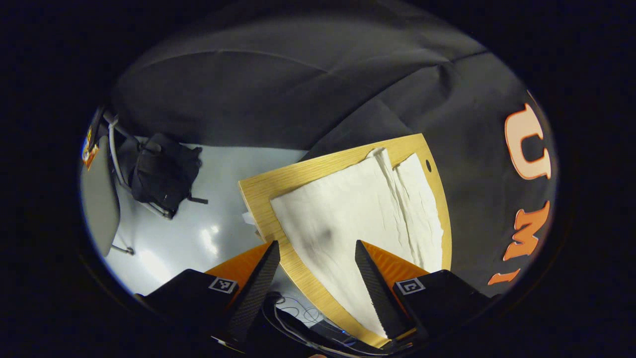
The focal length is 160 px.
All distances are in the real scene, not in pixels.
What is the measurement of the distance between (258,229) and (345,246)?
4.82 inches

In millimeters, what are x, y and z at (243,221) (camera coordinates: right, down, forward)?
(-420, 257, 816)

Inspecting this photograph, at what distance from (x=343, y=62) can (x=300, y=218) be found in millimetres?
522

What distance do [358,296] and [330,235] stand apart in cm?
14.5

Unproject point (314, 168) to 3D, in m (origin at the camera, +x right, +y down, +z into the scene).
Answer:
(-0.003, -0.020, 0.212)

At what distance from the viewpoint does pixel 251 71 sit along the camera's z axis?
0.345 m

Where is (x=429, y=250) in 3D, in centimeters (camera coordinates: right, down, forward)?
(37.0, 25.7, 38.0)

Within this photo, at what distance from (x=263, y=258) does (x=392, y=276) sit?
0.310ft

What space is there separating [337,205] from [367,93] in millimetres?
580

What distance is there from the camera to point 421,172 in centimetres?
43.0

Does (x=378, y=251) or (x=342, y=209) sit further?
(x=342, y=209)

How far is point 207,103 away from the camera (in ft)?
1.389

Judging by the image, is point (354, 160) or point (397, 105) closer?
point (354, 160)

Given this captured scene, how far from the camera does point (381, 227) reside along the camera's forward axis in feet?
0.854

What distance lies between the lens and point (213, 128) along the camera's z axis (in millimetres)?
598

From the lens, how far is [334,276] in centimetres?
18.2

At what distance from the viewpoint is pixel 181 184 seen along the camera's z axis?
23.98 inches

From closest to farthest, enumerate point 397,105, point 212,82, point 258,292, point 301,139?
point 258,292, point 212,82, point 397,105, point 301,139

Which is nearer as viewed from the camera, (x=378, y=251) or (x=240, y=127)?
(x=378, y=251)

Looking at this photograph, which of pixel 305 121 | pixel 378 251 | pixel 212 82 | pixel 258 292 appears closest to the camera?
pixel 258 292

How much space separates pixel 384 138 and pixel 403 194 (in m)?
0.471

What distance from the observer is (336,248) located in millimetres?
199

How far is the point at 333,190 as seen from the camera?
21.8 cm
